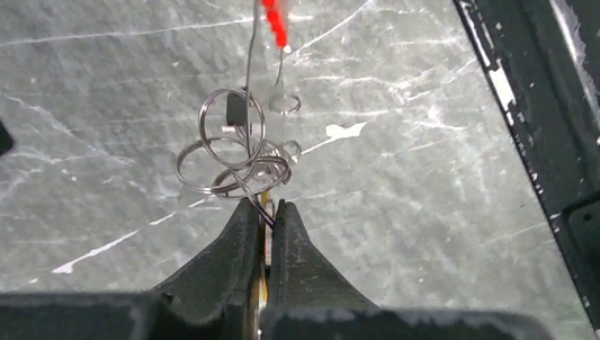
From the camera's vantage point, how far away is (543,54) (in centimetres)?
38.0

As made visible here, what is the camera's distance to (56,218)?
45.3 cm

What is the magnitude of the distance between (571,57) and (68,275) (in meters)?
0.483

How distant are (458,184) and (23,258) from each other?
1.351ft

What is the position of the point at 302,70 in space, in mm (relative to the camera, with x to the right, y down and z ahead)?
(2, -83, 400)

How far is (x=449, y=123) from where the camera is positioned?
0.402 m

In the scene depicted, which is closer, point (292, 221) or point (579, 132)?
point (292, 221)

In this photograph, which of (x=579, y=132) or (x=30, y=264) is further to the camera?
(x=30, y=264)

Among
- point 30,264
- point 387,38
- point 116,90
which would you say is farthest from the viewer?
point 30,264

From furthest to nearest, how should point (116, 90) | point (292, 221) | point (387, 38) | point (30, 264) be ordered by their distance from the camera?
point (30, 264), point (116, 90), point (387, 38), point (292, 221)

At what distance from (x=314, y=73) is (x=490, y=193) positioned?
0.589 feet

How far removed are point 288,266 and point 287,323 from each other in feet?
0.194

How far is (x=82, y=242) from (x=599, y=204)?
0.456 m

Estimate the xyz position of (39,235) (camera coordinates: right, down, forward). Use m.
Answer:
(-0.247, 0.062, 0.459)

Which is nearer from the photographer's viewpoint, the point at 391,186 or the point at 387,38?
the point at 387,38

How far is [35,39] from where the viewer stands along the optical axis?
411 mm

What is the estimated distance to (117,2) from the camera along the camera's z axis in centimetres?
39.8

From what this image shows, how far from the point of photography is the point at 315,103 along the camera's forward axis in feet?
1.331

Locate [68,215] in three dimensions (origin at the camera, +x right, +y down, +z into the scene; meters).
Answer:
(-0.217, 0.042, 0.451)

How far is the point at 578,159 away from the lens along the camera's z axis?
399mm

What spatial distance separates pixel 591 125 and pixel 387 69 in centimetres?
16.9

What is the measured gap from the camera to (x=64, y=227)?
1.492 feet

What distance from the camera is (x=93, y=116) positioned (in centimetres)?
42.4
